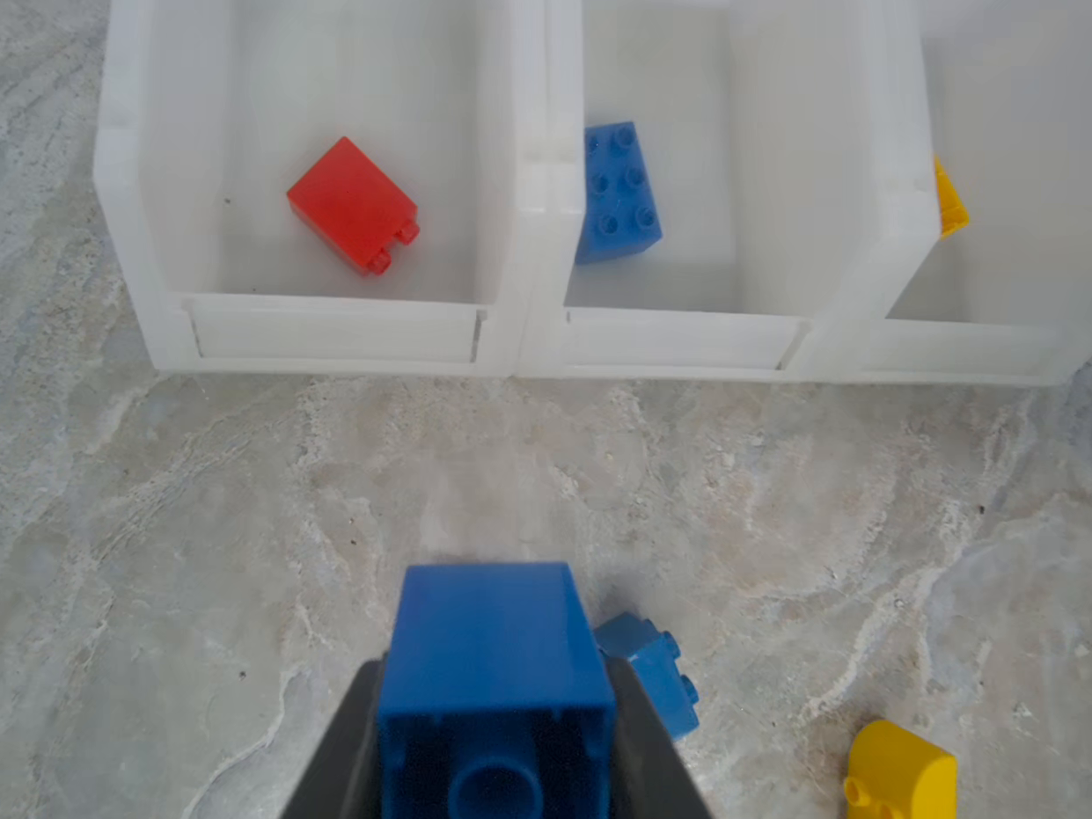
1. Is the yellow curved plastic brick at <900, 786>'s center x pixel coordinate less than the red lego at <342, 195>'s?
No
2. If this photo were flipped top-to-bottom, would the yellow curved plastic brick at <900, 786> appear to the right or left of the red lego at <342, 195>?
Right
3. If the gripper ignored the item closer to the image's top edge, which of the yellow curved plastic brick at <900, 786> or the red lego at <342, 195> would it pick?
The yellow curved plastic brick
